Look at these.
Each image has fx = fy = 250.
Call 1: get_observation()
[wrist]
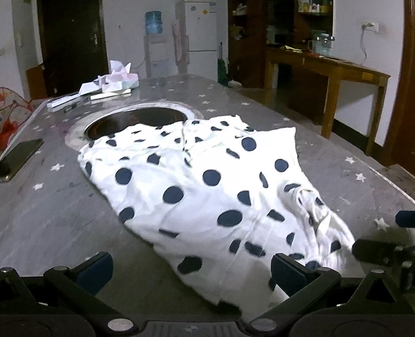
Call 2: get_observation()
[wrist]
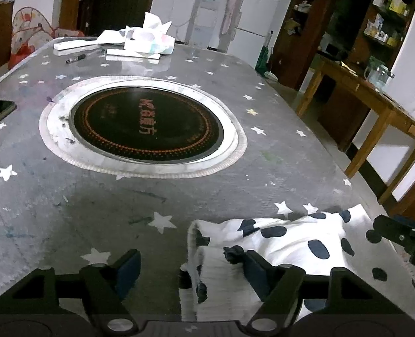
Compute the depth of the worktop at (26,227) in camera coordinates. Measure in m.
0.17
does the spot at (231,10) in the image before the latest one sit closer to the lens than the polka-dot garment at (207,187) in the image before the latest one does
no
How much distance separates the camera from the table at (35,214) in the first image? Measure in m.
0.26
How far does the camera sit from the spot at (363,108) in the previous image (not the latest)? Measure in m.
1.90
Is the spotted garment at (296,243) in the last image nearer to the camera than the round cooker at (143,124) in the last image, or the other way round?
spotted garment
